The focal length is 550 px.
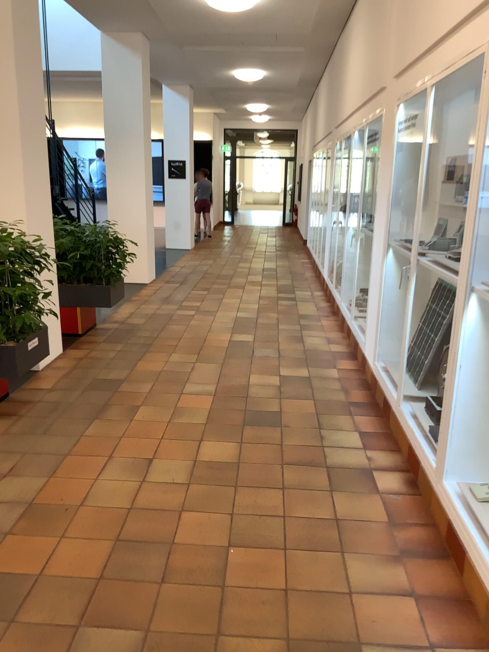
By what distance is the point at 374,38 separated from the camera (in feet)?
14.4

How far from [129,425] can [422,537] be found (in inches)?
75.5

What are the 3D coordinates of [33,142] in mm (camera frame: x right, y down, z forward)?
(-1669, -1397, 4328)

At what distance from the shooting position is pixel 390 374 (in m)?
3.84

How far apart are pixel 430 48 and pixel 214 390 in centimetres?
266

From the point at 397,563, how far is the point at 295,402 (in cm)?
174

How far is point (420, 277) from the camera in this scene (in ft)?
10.9

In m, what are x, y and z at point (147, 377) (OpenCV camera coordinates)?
(-0.77, 0.47, 4.38)

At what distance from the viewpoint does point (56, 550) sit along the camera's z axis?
2357 mm

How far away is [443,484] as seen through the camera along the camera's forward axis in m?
2.63

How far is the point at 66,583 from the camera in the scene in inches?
85.5

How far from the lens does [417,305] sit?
3.29 m

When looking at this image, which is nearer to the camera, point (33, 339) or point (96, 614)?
point (96, 614)

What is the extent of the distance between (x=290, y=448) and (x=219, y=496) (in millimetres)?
681

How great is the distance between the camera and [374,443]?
11.2 ft

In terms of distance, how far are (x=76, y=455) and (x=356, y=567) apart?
1694 millimetres

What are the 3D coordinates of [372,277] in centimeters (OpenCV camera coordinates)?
(108, -35, 461)

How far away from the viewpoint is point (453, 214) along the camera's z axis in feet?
11.7

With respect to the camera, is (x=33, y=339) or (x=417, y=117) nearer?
(x=33, y=339)

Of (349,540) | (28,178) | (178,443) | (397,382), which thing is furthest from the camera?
(28,178)

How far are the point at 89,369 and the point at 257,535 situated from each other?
2478 mm

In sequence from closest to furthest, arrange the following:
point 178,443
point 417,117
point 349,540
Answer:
point 349,540 < point 178,443 < point 417,117

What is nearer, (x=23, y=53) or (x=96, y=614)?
(x=96, y=614)
